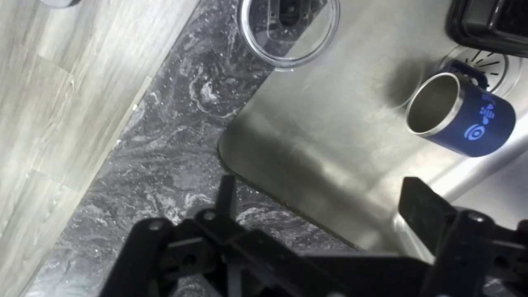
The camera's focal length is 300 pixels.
> Seen from the wrist camera, is moving the sink seen at column 330, row 136 toward the blue cup seen at column 474, row 120 a move to the right or to the left?
right
> Would the gripper, opening to 5 cm, be too small for the blue cup seen at column 474, row 120?
yes
